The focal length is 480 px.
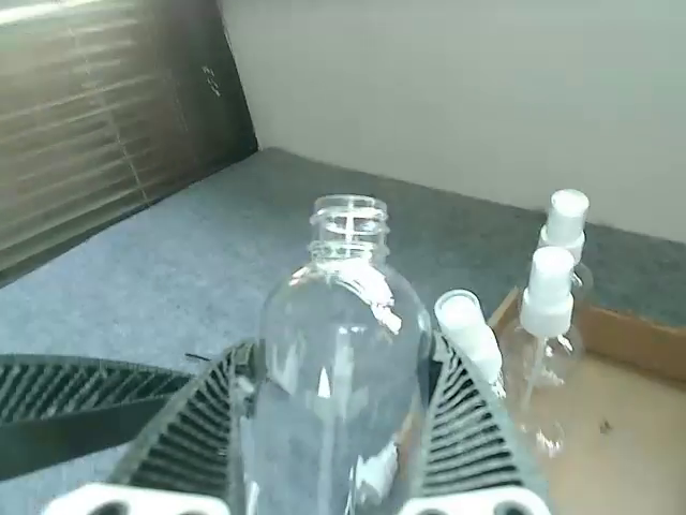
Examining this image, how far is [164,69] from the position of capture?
2.135 feet

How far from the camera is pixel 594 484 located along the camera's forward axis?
26.8 centimetres

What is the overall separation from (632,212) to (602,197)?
2.9cm

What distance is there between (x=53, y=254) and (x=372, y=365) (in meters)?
0.607

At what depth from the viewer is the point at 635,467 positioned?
0.272 metres

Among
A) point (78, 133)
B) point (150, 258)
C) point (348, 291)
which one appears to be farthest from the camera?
point (78, 133)

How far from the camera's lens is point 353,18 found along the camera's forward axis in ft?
1.788

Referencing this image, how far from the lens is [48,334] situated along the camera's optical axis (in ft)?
1.519

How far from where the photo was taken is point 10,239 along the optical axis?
1.951 ft

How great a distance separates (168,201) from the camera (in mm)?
661

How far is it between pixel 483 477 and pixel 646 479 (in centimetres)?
23.5

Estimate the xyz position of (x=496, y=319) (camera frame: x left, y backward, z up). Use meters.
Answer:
(-0.090, -0.308, -0.039)

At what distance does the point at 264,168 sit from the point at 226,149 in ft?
0.325

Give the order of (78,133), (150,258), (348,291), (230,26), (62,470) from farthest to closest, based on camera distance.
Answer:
(230,26) → (78,133) → (150,258) → (62,470) → (348,291)

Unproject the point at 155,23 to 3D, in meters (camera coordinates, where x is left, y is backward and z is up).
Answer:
(0.256, -0.624, 0.302)

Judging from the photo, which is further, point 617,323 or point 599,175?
point 599,175

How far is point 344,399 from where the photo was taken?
0.412ft

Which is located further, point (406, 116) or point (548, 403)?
point (406, 116)

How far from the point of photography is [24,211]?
1.961 feet

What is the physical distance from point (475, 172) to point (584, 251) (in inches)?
6.16

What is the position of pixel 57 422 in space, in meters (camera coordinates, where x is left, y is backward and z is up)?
(0.071, -0.116, -0.039)

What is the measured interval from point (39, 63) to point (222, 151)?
10.19 inches

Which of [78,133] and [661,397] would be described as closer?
[661,397]
